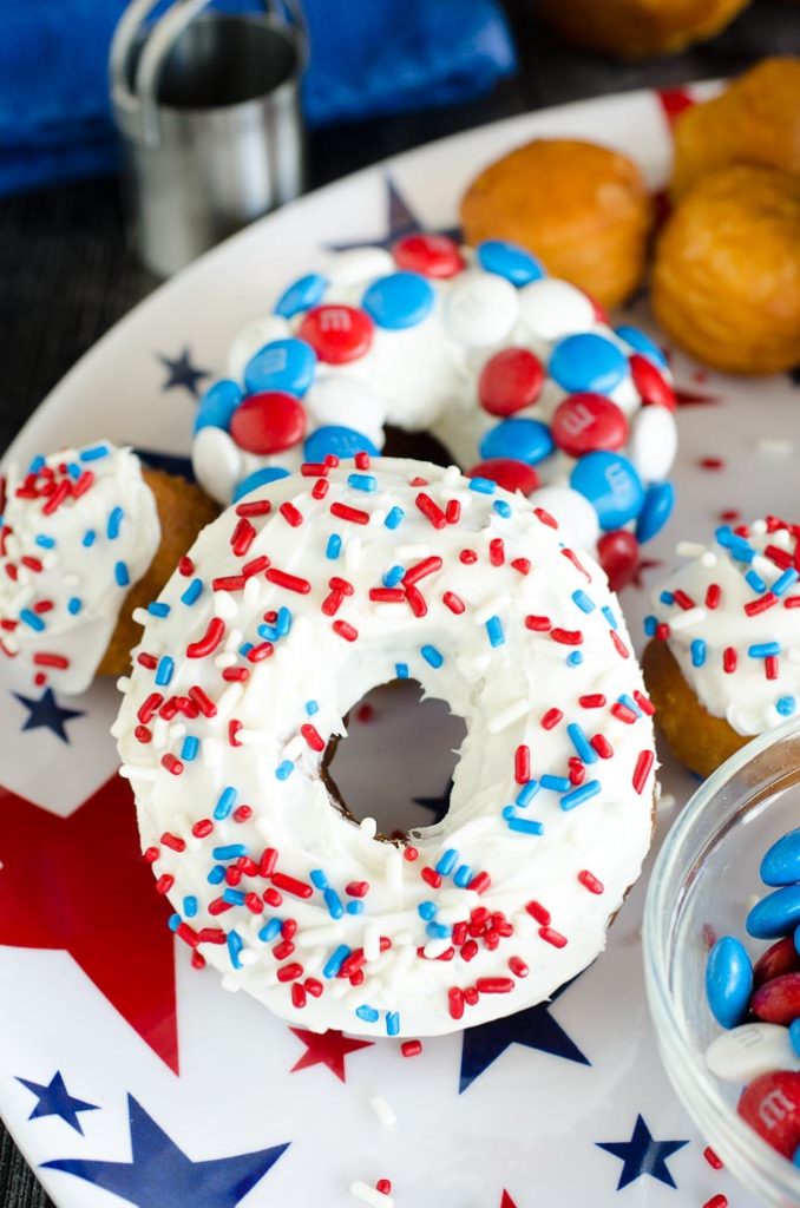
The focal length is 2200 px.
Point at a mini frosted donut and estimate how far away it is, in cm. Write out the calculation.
Position in the image: (293, 693)
Edge pixels: (332, 460), (443, 1030)
Size in pixels = sqrt((443 - 332)**2 + (1030 - 460)**2) = 581 px
Actual size ~ 8.6 cm
Depth = focal length * actual size / size in pixels = 2200 * 8.6 / 581 = 32.6 cm
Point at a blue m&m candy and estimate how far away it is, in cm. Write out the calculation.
Position in the image: (729, 982)
Edge pixels: (728, 936), (729, 1026)
Size in pixels = sqrt((729 - 728)**2 + (1026 - 936)**2) = 90 px
Actual size ~ 1.3 cm
Depth = focal length * actual size / size in pixels = 2200 * 1.3 / 90 = 31.8 cm
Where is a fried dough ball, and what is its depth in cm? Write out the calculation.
Position in the image: (169, 551)
Edge pixels: (111, 674), (191, 484)
Size in pixels = sqrt((191 - 111)**2 + (674 - 484)**2) = 206 px
Actual size ~ 3.5 cm
Depth = focal length * actual size / size in pixels = 2200 * 3.5 / 206 = 37.4 cm
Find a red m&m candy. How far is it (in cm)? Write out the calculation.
Position in the image: (338, 333)
Edge pixels: (300, 325), (371, 339)
Size in pixels = sqrt((371 - 300)**2 + (339 - 325)**2) = 72 px
Actual size ~ 1.2 cm
Depth = focal length * actual size / size in pixels = 2200 * 1.2 / 72 = 36.7 cm
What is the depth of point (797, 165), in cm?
42.1
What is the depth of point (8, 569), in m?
0.367
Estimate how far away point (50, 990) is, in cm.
34.5
